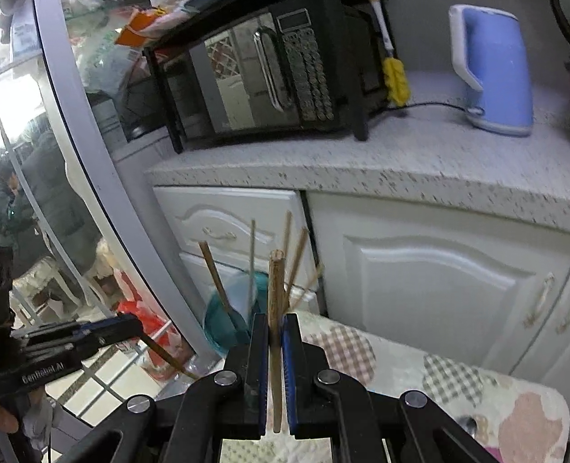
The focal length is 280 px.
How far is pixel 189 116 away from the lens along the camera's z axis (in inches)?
24.70

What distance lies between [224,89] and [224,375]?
571 mm

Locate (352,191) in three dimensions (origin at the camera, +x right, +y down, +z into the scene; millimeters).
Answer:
(93, -55, 373)

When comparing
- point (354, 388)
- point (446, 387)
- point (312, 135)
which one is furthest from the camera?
point (312, 135)

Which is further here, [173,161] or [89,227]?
[89,227]

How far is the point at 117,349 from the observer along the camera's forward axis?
115.3cm

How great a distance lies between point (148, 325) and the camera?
0.981 metres

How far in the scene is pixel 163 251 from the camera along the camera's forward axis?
787 mm

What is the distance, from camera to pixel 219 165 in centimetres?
49.9

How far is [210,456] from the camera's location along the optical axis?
46 mm

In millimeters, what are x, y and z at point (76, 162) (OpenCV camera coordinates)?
(-532, -191, 560)

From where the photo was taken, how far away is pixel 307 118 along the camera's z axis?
460 mm

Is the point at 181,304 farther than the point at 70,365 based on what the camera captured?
Yes

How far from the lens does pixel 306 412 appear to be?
0.065 m

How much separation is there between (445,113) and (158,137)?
2.559 feet

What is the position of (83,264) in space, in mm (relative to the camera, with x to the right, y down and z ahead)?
(-946, 139, 1062)

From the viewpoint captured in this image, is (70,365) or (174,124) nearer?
(70,365)

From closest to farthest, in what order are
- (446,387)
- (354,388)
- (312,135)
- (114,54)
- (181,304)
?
(354,388)
(446,387)
(312,135)
(114,54)
(181,304)

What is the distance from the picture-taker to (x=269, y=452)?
0.282 metres

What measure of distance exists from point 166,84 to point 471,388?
885 mm

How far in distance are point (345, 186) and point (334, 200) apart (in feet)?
0.164

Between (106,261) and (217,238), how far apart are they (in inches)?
34.93

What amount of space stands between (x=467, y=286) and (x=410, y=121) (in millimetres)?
352
